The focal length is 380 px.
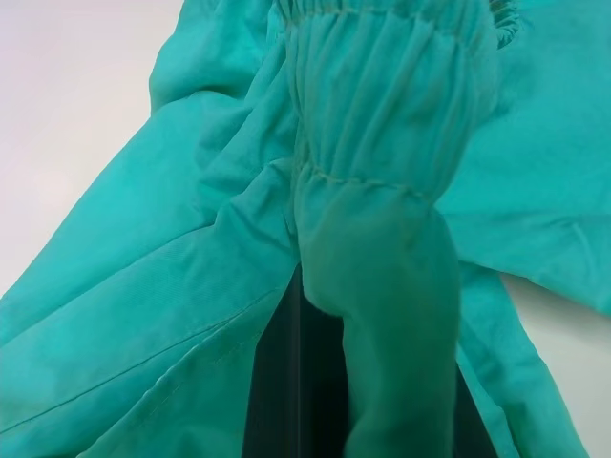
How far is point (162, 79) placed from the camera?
13.3cm

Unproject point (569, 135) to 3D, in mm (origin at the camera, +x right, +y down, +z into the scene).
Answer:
(80, -29, 113)

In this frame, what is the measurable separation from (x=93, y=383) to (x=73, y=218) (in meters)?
0.060

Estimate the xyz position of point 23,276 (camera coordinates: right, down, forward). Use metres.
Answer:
(-0.092, 0.015, 0.121)

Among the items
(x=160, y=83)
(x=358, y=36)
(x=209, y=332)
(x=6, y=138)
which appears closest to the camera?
(x=358, y=36)

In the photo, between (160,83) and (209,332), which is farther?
(160,83)

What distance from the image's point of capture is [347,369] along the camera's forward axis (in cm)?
6.5

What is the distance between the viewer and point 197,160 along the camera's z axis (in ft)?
0.390

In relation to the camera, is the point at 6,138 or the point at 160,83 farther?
the point at 6,138

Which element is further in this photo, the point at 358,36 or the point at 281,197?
the point at 281,197

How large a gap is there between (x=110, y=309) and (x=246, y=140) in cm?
6.2

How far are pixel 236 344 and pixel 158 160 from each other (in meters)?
0.069

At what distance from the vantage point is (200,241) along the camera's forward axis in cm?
10.5

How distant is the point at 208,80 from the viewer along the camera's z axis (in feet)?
0.423

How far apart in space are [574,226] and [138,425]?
12.8 centimetres

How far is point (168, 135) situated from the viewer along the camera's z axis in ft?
0.422

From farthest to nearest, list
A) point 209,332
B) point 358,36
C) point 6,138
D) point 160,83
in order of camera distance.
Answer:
point 6,138, point 160,83, point 209,332, point 358,36

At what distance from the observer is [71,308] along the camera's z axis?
0.110m

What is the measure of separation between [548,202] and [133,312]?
123 mm

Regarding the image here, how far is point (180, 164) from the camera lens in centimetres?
12.2

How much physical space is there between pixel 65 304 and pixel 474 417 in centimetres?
11.5

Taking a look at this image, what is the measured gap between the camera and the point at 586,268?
10.3 centimetres

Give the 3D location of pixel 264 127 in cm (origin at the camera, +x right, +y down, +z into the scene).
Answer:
(-1.2, -3.0, 11.1)
